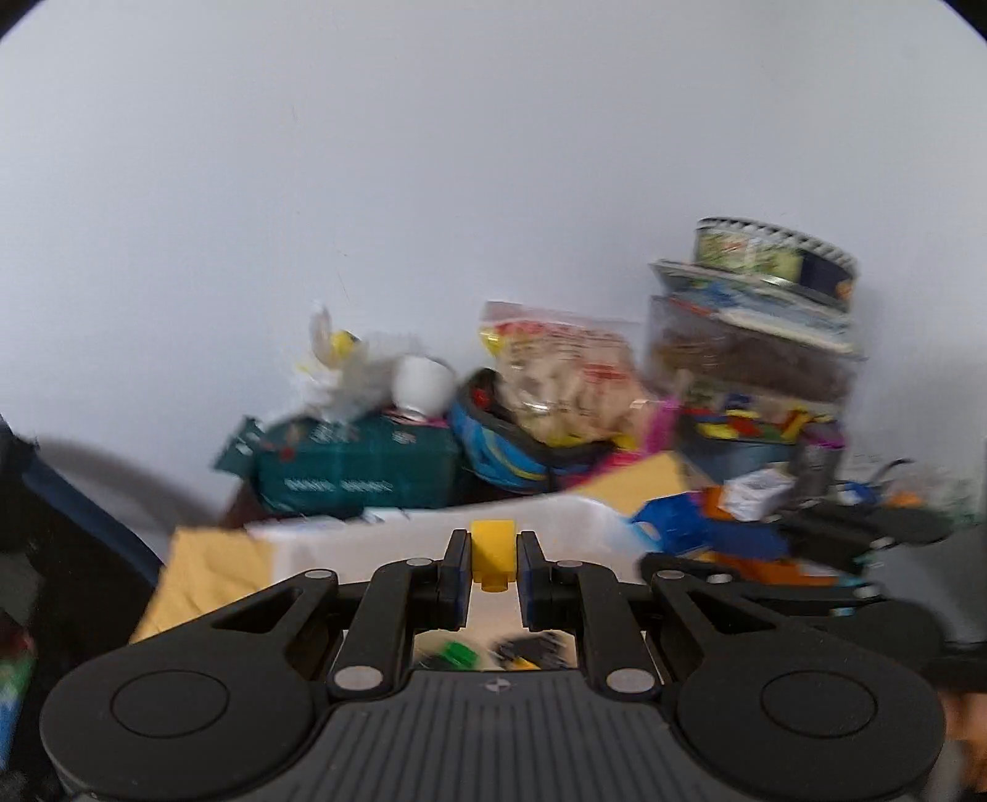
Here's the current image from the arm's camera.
the on-screen vertical direction for getting the white plastic bin located at column 574, row 522 to the snack bag located at column 568, row 383 is up
toward the green box located at column 358, row 463, the camera-relative depth direction for the small yellow brick located at column 492, row 553: farther
Compared with the white plastic bin located at column 574, row 522, the green box located at column 358, row 463 sits to the left in the photo.
Since the white plastic bin located at column 574, row 522 won't move, the white cup must go to the right in the image to meet it.
